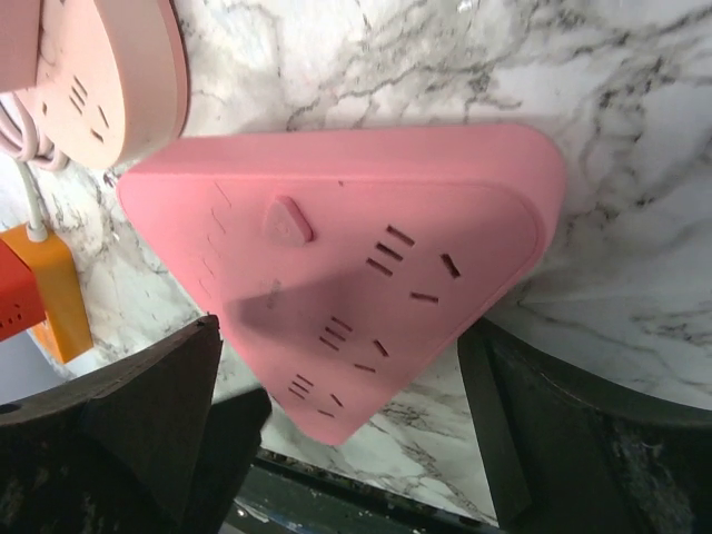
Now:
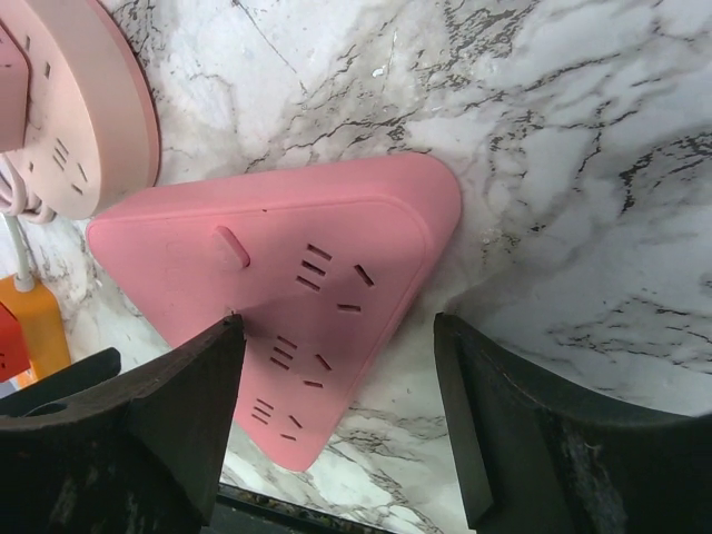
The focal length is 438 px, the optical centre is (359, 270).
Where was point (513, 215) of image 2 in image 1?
[614, 185]
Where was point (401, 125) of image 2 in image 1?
[486, 72]
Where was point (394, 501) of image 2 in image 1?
[426, 473]
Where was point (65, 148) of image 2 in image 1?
[83, 88]
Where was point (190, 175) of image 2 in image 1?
[223, 124]
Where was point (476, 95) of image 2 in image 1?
[592, 37]
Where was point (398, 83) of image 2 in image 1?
[490, 20]
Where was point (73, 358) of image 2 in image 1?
[89, 311]
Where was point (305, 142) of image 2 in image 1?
[363, 90]
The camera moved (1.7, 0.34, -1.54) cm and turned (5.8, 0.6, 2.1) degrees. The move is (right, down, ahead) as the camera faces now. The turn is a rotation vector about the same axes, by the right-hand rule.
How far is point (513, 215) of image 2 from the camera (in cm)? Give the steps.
Match in image 1: (614, 185)
Lens distortion: small
With the camera's turn undone = (614, 185) rotated by (-5.8, -0.6, -2.1) degrees = (602, 222)
Shift in x = 602 - 513 = 89 px
Pixels from centre = 602 - 359 = 243 px
Depth = (focal length * move right - pixels from centre * move ahead) / shift = (438 * 1.7 - 243 * (-1.54)) / 89 = (744.6 - (-374.22)) / 89 = 1118.82 / 89 = 12.6 cm
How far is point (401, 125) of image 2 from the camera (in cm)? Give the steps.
Match in image 1: (486, 72)
Lens distortion: small
With the camera's turn undone = (486, 72) rotated by (-5.8, -0.6, -2.1) degrees = (470, 120)
Shift in x = 470 - 401 = 69 px
Pixels from centre = 470 - 359 = 111 px
Depth = (focal length * move right - pixels from centre * move ahead) / shift = (438 * 1.7 - 111 * (-1.54)) / 69 = (744.6 - (-170.94)) / 69 = 915.54 / 69 = 13.3 cm
